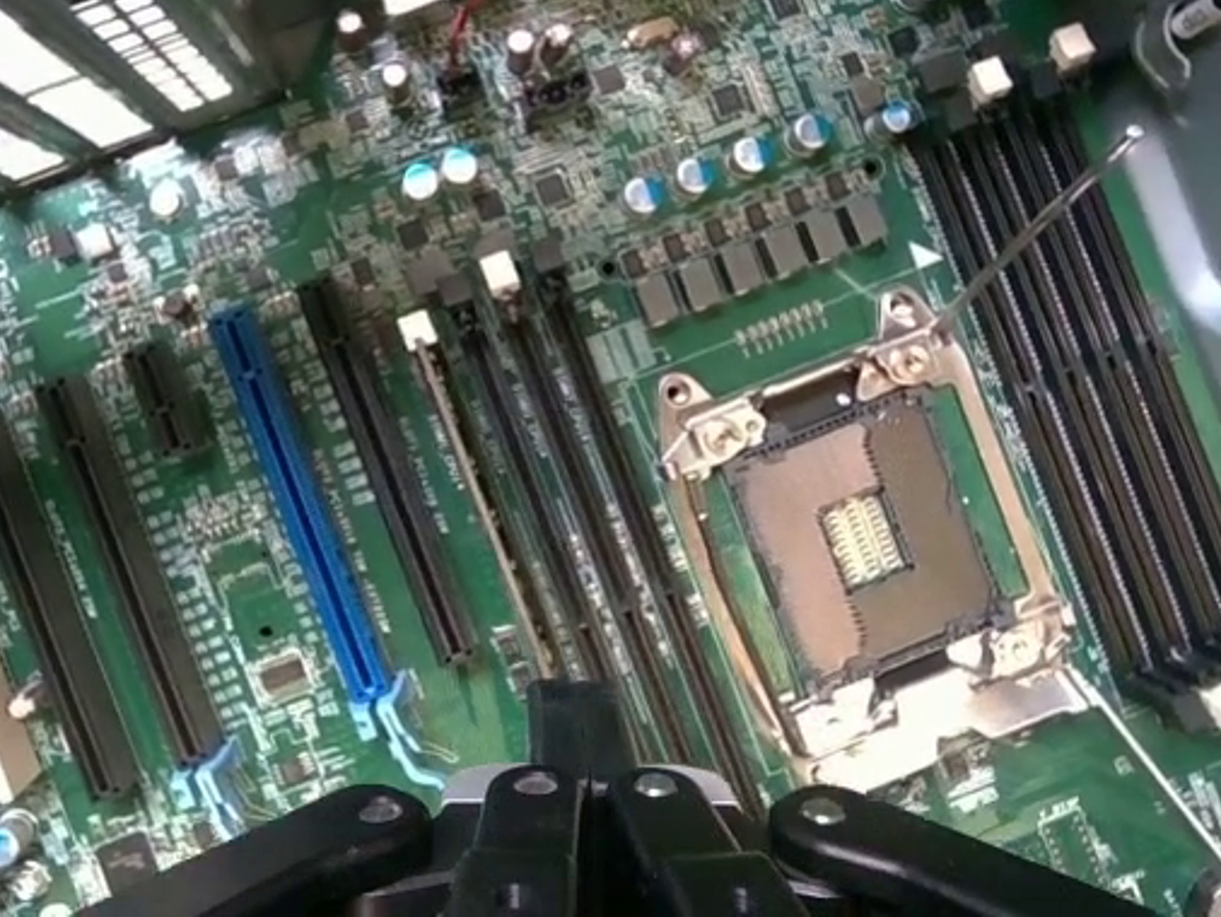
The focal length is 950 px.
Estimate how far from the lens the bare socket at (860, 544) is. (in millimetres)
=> 220 millimetres.
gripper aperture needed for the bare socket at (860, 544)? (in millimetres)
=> 78 millimetres.
